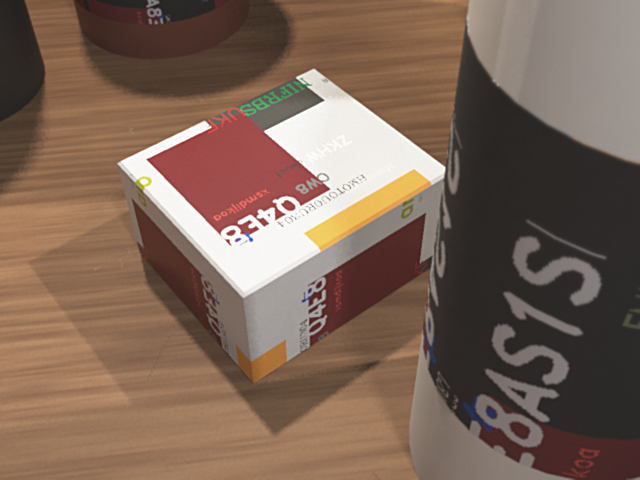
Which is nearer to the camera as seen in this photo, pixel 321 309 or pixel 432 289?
pixel 432 289

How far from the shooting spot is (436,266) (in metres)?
0.150

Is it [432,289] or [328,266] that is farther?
[328,266]

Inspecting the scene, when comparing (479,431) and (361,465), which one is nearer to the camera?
(479,431)

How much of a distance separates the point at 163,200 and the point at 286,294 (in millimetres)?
39

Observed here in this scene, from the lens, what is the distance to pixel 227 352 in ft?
0.711

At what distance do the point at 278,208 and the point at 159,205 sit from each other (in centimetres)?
3.0

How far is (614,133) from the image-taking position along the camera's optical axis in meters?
0.096

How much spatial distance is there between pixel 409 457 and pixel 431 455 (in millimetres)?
19

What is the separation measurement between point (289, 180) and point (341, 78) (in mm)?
100

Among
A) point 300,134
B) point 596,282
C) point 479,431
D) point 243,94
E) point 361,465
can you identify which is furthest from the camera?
point 243,94

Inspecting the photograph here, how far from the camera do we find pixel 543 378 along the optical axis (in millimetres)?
133

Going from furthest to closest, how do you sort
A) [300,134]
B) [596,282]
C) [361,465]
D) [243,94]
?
[243,94]
[300,134]
[361,465]
[596,282]

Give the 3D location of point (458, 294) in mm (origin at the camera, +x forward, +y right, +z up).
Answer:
(140, 23, -9)

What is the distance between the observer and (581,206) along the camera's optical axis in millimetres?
106

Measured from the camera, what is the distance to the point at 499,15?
0.337 ft

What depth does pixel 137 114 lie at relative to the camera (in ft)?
0.937

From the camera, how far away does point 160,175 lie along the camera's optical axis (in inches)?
8.32

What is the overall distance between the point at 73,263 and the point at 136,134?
5.8 centimetres

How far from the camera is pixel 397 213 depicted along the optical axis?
0.207 m

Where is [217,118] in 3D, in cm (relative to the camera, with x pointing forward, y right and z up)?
(22.6, -2.8, 3.3)

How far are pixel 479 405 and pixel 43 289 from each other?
0.136 meters

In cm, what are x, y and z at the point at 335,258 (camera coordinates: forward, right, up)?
(20.0, 0.4, -0.4)
